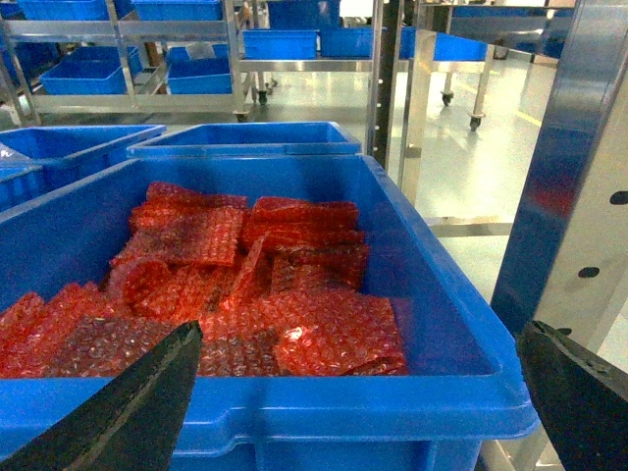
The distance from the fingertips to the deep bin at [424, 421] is 58 millimeters.
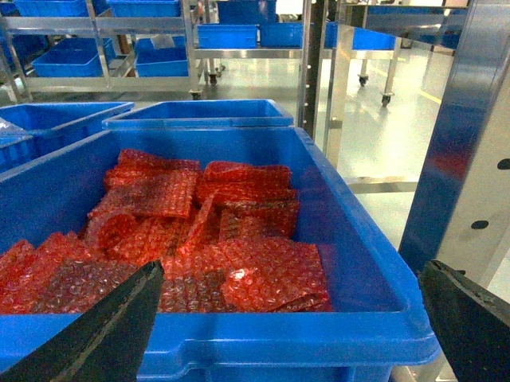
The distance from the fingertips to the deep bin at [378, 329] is 63 millimeters.
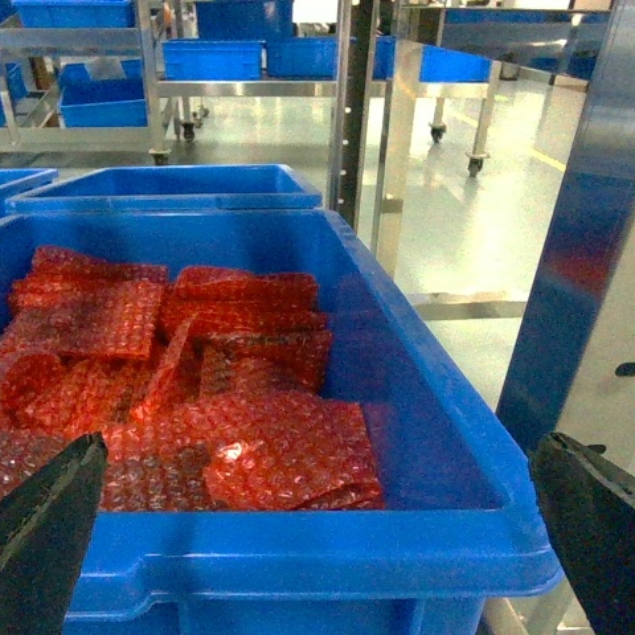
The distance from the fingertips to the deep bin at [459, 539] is 64 millimeters.
